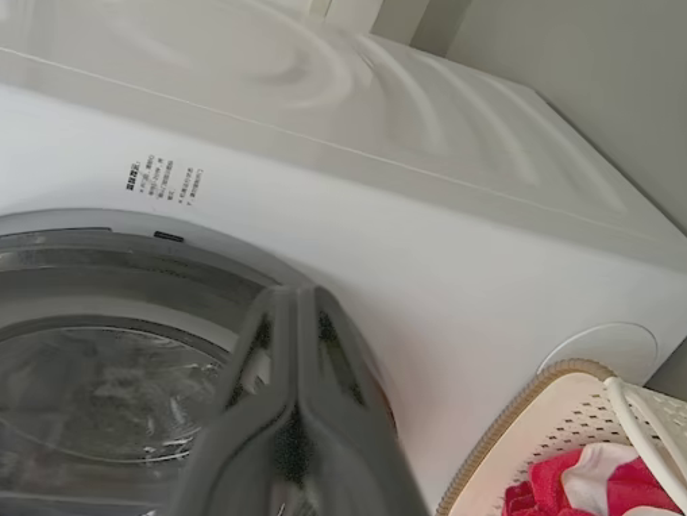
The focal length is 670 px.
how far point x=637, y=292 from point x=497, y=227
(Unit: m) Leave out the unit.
0.149
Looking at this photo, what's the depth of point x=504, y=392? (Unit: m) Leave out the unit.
0.614
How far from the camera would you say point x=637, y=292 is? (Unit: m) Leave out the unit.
0.575
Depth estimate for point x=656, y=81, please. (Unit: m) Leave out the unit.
0.776
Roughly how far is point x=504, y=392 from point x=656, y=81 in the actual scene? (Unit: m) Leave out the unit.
0.413
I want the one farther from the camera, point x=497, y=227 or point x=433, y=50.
point x=433, y=50
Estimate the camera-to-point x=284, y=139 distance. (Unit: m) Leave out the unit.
0.491
